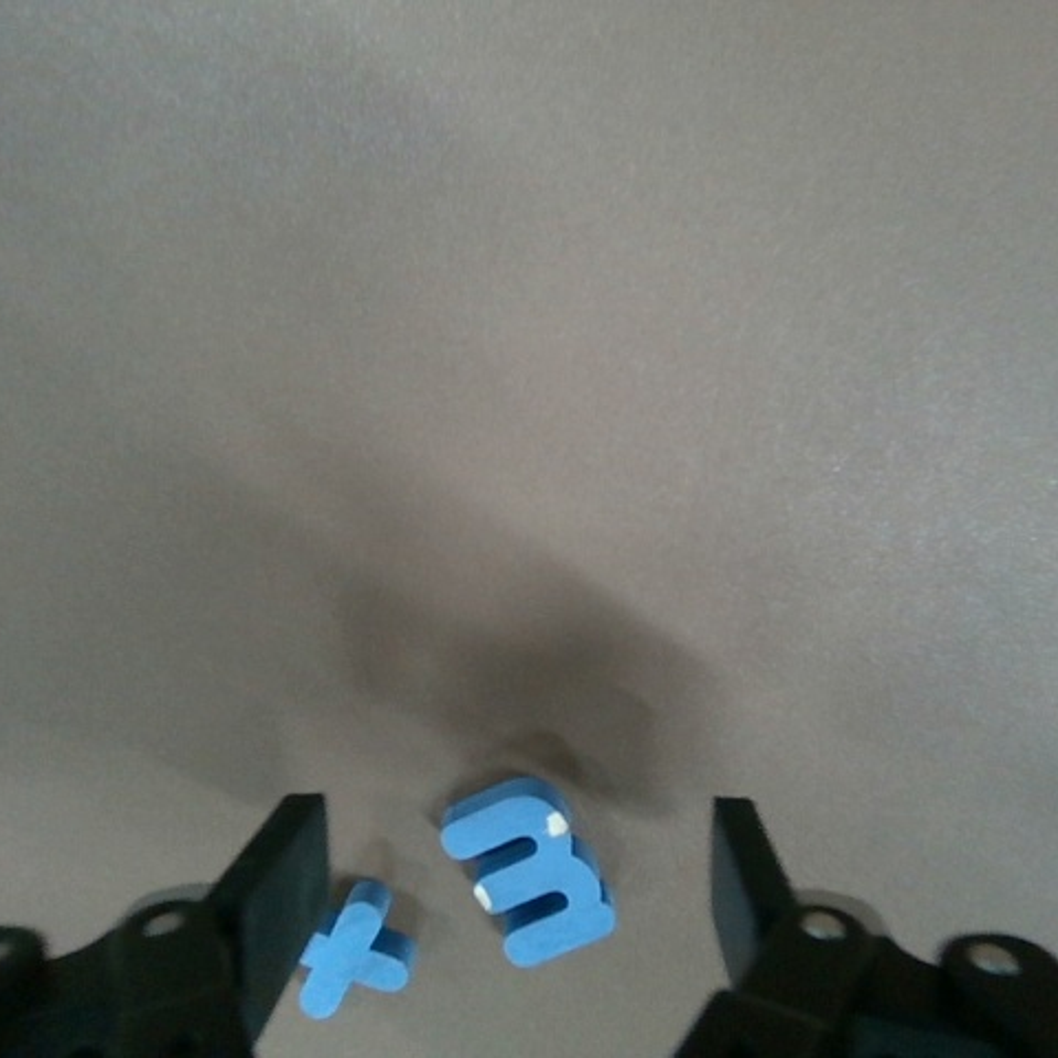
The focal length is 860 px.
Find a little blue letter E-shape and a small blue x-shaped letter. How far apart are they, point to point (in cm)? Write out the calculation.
Little blue letter E-shape: at (536, 876), depth ≈ 16.4 cm
Small blue x-shaped letter: at (355, 948), depth ≈ 16.9 cm
Difference across the image ≈ 4.0 cm
Depth difference = 16.9 - 16.4 = 0.5 cm
Straight-line distance = √(difference across the image² + depth difference²) = √(4.0² + 0.5²) = 4.0 cm
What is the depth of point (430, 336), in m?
0.149
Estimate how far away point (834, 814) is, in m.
0.172
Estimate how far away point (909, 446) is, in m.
0.155
